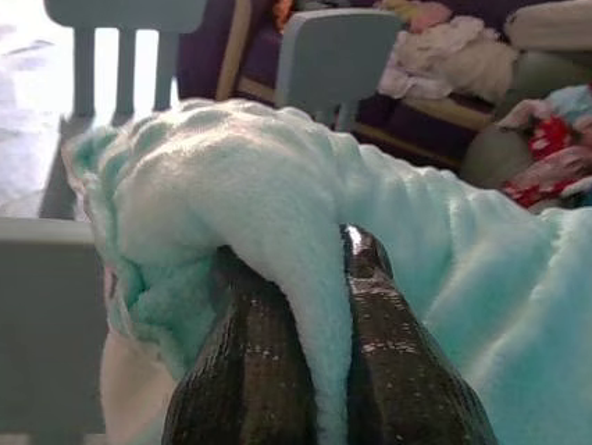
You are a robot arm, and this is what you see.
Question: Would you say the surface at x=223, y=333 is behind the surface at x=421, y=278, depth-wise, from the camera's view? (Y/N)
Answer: N

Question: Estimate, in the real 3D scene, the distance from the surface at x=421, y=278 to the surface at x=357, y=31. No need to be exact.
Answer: 104 centimetres

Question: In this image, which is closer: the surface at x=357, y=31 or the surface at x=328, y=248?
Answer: the surface at x=328, y=248

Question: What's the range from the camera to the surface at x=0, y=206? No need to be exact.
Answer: 128 centimetres

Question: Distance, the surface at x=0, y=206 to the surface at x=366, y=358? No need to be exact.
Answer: 140 centimetres

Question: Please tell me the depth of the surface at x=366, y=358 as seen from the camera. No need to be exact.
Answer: 6 centimetres

